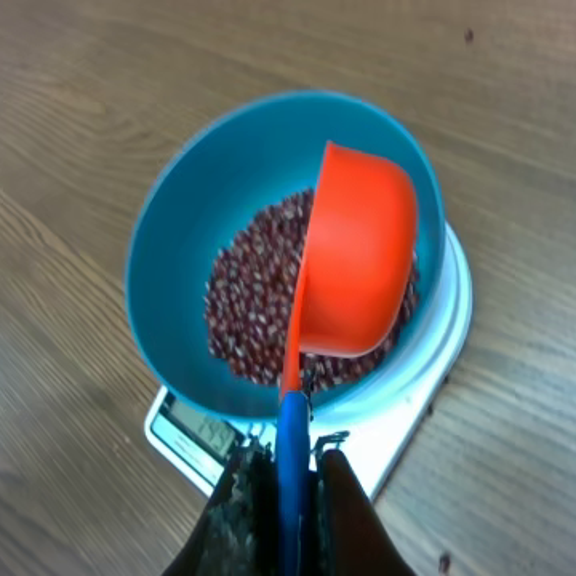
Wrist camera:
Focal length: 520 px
- The orange scoop — how much sideways and how much up or down to line up (metres)? Digits only. Count right and up as positive.
= (+0.014, +0.029)
- In the wrist view, how should the gripper be shifted to sit in line with the bowl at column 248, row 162 (metres)? Digits only. Positive means right and up.
= (-0.035, +0.011)
- In gripper-forward terms, how far away is the scale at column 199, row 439 from the tips (metres)? Digits only.
= 0.189
- What lateral offset do the fingertips have to make up to be aligned with the scale (metres)? Digits only. Count right as positive.
= -0.069
- Tell me the distance from the camera to the bowl. Use metres. Digits only.
= 0.302
- How far ahead of the fingertips, in the direction they point, is the orange scoop (metres)? Digits only.
= 0.052
